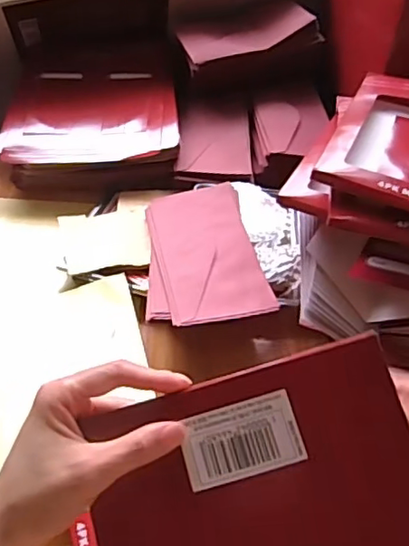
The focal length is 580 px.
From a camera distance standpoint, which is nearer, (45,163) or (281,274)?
(281,274)

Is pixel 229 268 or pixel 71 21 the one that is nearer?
pixel 229 268

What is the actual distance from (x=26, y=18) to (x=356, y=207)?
567mm

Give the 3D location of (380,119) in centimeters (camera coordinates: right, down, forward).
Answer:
(17.2, -15.2, 56.6)

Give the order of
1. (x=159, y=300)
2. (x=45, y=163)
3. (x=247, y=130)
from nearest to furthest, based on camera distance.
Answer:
(x=159, y=300) → (x=45, y=163) → (x=247, y=130)

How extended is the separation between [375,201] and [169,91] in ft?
1.241

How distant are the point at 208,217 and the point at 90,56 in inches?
15.54

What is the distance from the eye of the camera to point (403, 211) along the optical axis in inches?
18.55

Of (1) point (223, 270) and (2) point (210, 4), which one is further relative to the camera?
(2) point (210, 4)

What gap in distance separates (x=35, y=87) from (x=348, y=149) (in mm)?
473

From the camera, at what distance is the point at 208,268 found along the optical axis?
57.3 cm

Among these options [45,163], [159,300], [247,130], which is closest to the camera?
[159,300]

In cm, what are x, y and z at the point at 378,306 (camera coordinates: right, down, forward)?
(15.3, 2.6, 54.0)

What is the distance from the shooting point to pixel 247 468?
367mm

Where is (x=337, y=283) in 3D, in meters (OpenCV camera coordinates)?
(0.113, 0.006, 0.518)

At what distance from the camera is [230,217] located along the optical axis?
0.620 m

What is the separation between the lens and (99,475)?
0.353m

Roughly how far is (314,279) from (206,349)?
13.7 cm

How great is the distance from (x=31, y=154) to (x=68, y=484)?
450mm

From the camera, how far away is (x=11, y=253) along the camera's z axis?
0.623 metres

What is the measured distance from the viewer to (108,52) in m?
0.833

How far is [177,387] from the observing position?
14.82 inches

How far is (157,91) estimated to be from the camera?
29.79 inches
